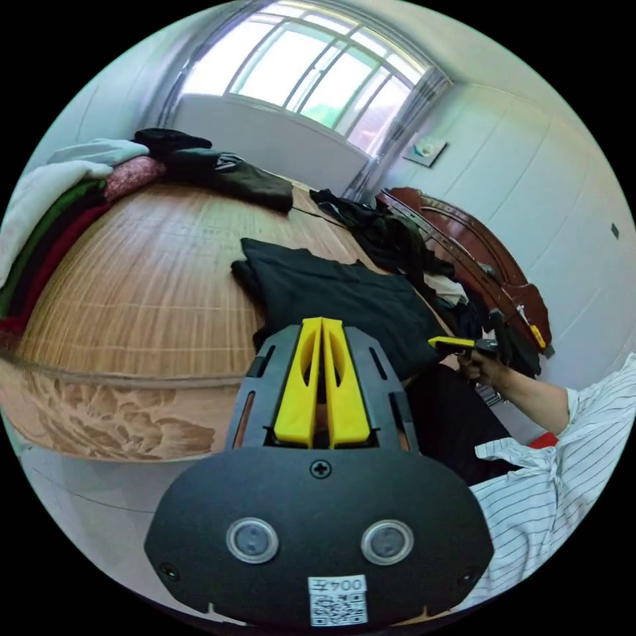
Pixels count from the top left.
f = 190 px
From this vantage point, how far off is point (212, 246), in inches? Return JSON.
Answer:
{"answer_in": 12.0}
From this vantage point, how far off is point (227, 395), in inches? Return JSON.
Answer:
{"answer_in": 7.0}
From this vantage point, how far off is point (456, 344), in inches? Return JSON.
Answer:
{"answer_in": 14.2}
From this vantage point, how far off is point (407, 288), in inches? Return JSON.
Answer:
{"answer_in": 22.6}
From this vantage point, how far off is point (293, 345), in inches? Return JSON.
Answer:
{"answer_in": 3.8}
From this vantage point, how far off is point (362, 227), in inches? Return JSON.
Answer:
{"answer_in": 32.4}
